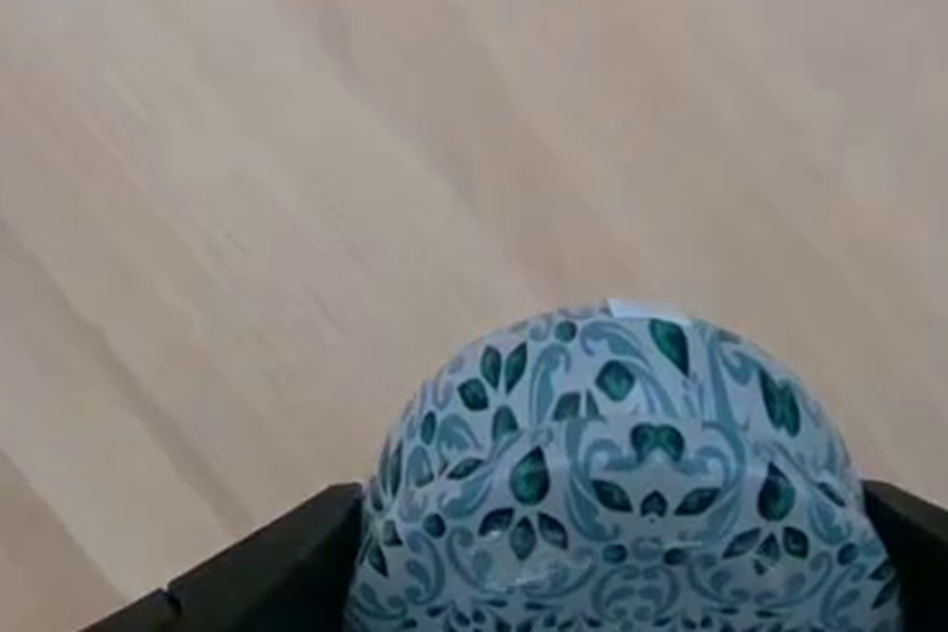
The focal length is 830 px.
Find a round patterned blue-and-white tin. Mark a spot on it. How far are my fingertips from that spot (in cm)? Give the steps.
Where the fingertips would meet: at (601, 515), depth ≈ 10.9 cm
Round patterned blue-and-white tin: at (623, 610), depth ≈ 8.3 cm
Ahead = object depth - fingertip depth = 8.3 - 10.9 = -2.6 cm
Right of the fingertips ≈ 0.0 cm
Down from the fingertips ≈ 0.5 cm
Distance = sqrt(ahead^2 + right^2 + down^2) = sqrt((-2.6)^2 + 0.0^2 + 0.5^2) = 2.6 cm
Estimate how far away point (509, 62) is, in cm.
17.7
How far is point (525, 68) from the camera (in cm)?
17.7
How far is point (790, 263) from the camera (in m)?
0.17
